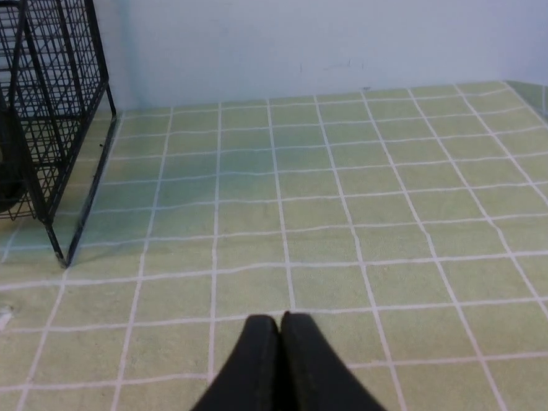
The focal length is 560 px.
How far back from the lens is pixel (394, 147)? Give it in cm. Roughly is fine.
49 centimeters, roughly.
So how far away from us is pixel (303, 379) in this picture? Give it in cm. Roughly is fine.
Roughly 9 centimeters.
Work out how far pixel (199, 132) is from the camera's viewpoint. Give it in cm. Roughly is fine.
53 centimeters.
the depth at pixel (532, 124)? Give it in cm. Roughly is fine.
That's 51 centimeters.
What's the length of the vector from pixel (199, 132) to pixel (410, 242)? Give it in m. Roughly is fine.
About 0.24 meters, straight-line.
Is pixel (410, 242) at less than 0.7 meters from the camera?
yes
